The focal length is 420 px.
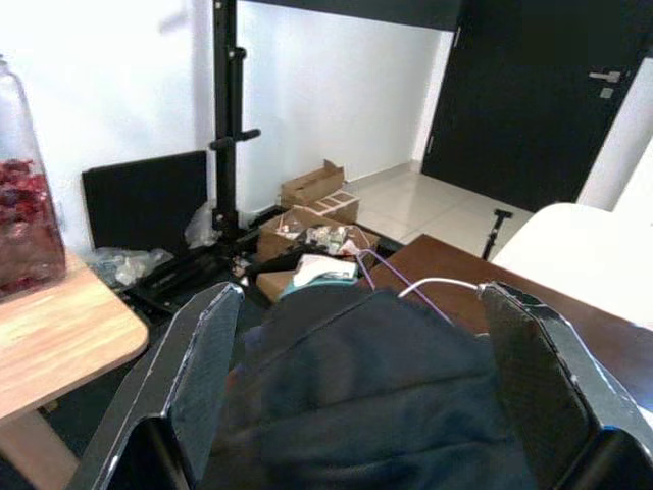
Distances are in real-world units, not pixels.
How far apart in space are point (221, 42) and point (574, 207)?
1.104 m

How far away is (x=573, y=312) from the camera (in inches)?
24.28

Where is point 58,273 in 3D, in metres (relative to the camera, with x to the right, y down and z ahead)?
(-0.314, 0.031, 0.477)

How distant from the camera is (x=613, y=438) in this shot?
0.064 m

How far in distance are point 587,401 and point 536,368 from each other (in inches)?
0.50

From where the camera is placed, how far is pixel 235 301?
10.7cm

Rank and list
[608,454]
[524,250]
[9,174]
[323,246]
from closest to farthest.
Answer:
[608,454], [9,174], [524,250], [323,246]

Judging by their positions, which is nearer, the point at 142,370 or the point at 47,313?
the point at 142,370

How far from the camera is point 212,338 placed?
3.44 inches

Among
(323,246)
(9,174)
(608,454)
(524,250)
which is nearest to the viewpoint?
(608,454)

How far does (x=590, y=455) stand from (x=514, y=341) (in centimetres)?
2.6

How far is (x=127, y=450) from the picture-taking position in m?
0.062

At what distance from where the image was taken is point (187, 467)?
7.2 centimetres

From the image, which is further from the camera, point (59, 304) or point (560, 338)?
point (59, 304)

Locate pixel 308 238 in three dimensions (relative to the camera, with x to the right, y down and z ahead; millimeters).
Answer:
(-94, -32, 1792)

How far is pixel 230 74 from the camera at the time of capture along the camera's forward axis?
4.399 feet

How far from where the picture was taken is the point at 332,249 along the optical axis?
5.800 ft

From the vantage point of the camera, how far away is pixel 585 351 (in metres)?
0.078

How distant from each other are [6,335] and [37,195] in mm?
143

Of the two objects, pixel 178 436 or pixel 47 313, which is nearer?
pixel 178 436

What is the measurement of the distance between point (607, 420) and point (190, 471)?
0.070 meters

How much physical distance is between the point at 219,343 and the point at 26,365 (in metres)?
0.404

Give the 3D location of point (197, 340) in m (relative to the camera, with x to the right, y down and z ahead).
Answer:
(-0.026, 0.018, 0.080)
